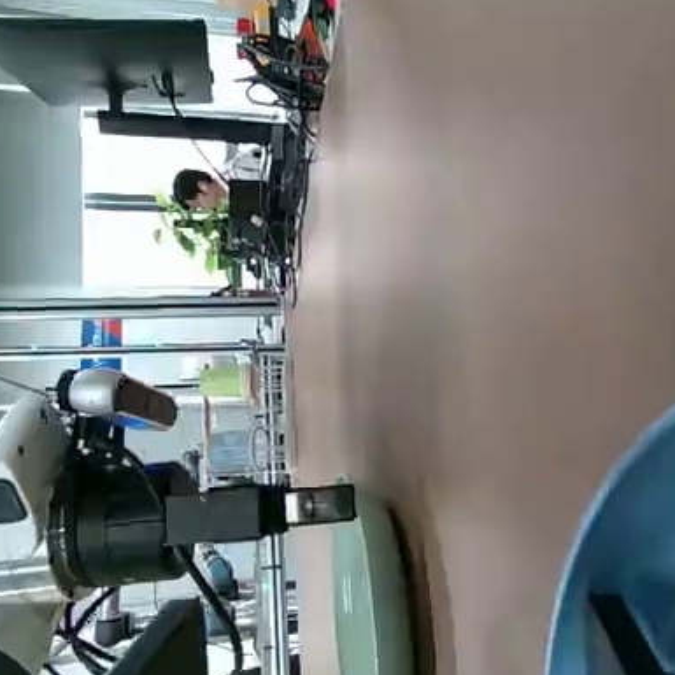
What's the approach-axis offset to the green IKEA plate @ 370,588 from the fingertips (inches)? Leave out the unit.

8.9

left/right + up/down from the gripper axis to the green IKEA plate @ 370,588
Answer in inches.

left: 1.3, down: 4.0

